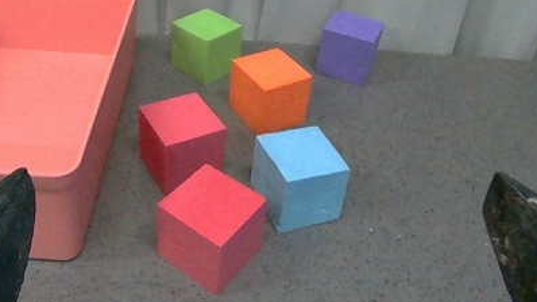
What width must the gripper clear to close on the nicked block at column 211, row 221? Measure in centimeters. Around 8.2 cm.
